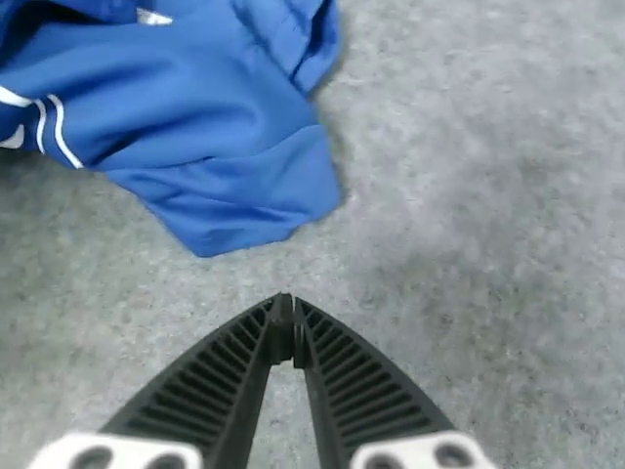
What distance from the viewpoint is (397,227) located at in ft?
0.745

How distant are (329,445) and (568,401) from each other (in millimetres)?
191

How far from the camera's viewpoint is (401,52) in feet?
0.795

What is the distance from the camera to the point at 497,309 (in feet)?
0.738

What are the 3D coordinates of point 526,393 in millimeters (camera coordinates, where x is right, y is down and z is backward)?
(102, 79, -220)

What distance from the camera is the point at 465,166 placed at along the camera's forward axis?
0.771 ft

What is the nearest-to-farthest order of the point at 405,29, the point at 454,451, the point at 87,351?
the point at 454,451 → the point at 87,351 → the point at 405,29

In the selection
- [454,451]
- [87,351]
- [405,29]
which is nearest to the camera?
[454,451]

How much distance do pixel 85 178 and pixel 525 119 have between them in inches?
9.15

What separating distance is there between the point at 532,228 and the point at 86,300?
22.7 centimetres

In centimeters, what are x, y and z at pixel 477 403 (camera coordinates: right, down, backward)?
(7.7, 8.3, -21.8)

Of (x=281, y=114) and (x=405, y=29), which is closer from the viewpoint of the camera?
(x=281, y=114)

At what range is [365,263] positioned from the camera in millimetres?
223

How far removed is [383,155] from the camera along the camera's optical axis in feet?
0.761

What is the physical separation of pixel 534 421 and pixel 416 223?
0.114 metres

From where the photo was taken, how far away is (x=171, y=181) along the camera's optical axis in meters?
0.208

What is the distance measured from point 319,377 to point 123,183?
157mm

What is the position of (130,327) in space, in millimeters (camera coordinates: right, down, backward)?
(-91, 44, -210)

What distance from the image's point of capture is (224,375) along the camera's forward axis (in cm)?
9.8

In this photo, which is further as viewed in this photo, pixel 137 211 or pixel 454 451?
pixel 137 211

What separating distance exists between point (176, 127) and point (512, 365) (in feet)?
0.661

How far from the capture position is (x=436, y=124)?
237mm
